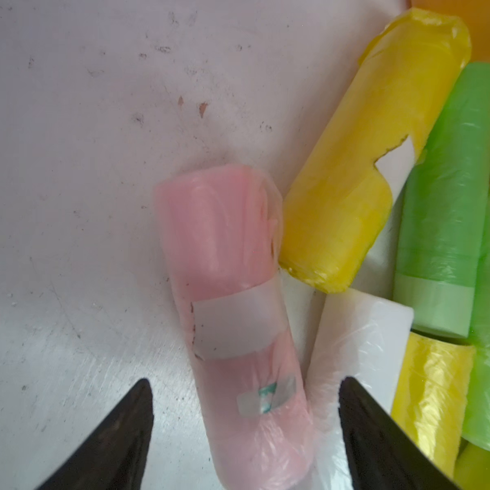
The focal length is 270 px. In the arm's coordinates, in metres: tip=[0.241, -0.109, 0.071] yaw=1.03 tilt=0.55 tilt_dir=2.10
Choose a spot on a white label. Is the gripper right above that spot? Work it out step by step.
White label: at (239, 322)
Where the gripper would land: (231, 374)
Error right in the image ≈ 0.003 m
Error up in the image ≈ 0.020 m
Image right, in the arm's axes = (cos(yaw), sin(yaw)) = (cos(1.03), sin(1.03)) = (0.515, 0.857)
Image up, in the arm's axes = (-sin(yaw), cos(yaw)) = (-0.857, 0.515)
Move = error right × image right + error up × image up = 0.003 × (0.515, 0.857) + 0.020 × (-0.857, 0.515) = (-0.016, 0.013) m
Goal = tip + move = (0.241, -0.109) + (-0.016, 0.013) = (0.225, -0.096) m
Distance to move = √((-0.016)² + 0.013²) = 0.021 m
Lined up (within 0.02 m)? 0.021 ≥ 0.02, so no
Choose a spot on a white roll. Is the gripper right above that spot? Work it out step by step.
White roll: at (365, 324)
Where the gripper would land: (231, 374)
Error right in the image ≈ 0.072 m
Error up in the image ≈ 0.010 m
Image right, in the arm's axes = (cos(yaw), sin(yaw)) = (cos(1.03), sin(1.03)) = (0.515, 0.857)
Image up, in the arm's axes = (-sin(yaw), cos(yaw)) = (-0.857, 0.515)
Move = error right × image right + error up × image up = 0.072 × (0.515, 0.857) + 0.010 × (-0.857, 0.515) = (0.029, 0.067) m
Goal = tip + move = (0.241, -0.109) + (0.029, 0.067) = (0.270, -0.042) m
Distance to move = √(0.029² + 0.067²) = 0.073 m
Lined up (within 0.02 m)? 0.073 ≥ 0.02, so no
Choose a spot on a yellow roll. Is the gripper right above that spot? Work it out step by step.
Yellow roll: at (348, 182)
Where the gripper would land: (231, 374)
Error right in the image ≈ 0.057 m
Error up in the image ≈ 0.075 m
Image right, in the arm's axes = (cos(yaw), sin(yaw)) = (cos(1.03), sin(1.03)) = (0.515, 0.857)
Image up, in the arm's axes = (-sin(yaw), cos(yaw)) = (-0.857, 0.515)
Move = error right × image right + error up × image up = 0.057 × (0.515, 0.857) + 0.075 × (-0.857, 0.515) = (-0.035, 0.087) m
Goal = tip + move = (0.241, -0.109) + (-0.035, 0.087) = (0.206, -0.022) m
Distance to move = √((-0.035)² + 0.087²) = 0.094 m
Lined up (within 0.02 m)? 0.094 ≥ 0.02, so no
